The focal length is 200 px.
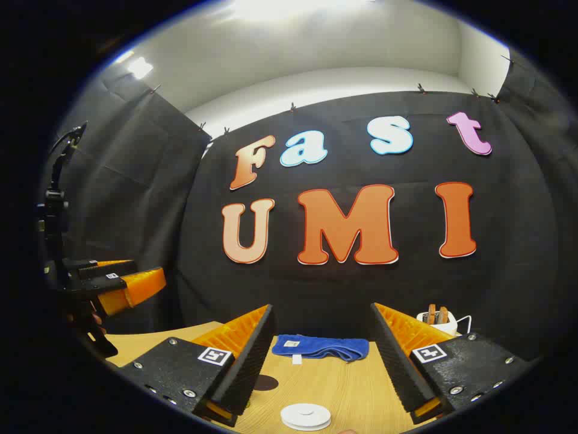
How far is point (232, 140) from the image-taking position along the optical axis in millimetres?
1153

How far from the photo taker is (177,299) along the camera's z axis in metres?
0.845

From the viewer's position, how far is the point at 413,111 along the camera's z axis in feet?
2.156

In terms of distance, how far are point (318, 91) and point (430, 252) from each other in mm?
1624

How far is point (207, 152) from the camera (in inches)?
48.68

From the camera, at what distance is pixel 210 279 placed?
32.31 inches

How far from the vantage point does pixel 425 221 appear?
505 mm

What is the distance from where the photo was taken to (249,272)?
754 millimetres

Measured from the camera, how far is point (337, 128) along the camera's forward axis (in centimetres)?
82.0

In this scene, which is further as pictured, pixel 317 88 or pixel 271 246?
pixel 317 88

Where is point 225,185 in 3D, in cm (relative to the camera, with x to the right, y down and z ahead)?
(-34.9, -18.9, 98.9)

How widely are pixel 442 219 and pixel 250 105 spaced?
1765 millimetres

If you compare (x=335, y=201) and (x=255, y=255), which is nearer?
(x=335, y=201)

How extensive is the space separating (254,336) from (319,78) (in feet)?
6.665

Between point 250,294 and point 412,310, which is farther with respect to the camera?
point 250,294

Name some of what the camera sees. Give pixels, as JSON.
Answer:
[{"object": "white lid", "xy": [306, 416]}]

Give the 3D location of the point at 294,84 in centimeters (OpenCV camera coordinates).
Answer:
(-1.9, -140.4, 138.4)

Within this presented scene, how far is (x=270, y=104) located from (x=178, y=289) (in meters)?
1.685
